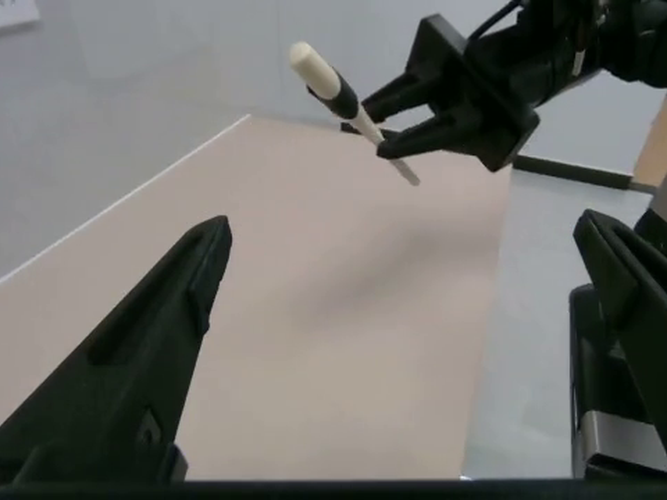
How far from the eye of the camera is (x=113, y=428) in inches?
2.79

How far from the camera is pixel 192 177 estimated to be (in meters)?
0.82

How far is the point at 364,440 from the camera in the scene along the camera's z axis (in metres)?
0.42

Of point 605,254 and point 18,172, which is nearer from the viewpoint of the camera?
point 605,254

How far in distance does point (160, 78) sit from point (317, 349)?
1.813 ft

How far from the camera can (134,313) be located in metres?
0.09

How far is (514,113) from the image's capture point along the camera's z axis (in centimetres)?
31.6

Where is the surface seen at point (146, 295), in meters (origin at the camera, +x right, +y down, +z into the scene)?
(-0.039, 0.009, 0.096)

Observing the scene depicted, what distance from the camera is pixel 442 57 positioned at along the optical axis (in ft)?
1.12

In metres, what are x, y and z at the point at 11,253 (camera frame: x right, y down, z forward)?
(-0.406, 0.005, 0.600)

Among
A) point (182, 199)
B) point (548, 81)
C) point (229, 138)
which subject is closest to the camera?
point (548, 81)

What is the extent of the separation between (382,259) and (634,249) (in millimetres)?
547

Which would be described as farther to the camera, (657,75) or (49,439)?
(657,75)

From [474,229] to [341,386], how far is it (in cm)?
38.0

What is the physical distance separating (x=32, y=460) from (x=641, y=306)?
0.11 metres

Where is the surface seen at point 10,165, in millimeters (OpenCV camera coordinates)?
(-388, -101, 572)

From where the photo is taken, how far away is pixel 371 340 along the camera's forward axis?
520 millimetres

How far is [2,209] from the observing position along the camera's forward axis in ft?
1.88

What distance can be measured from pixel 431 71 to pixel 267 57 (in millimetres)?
861

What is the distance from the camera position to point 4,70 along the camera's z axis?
0.54 metres

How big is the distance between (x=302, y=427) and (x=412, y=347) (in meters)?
0.16

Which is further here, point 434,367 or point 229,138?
point 229,138

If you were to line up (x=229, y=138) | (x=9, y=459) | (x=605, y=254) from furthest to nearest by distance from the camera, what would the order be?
1. (x=229, y=138)
2. (x=605, y=254)
3. (x=9, y=459)
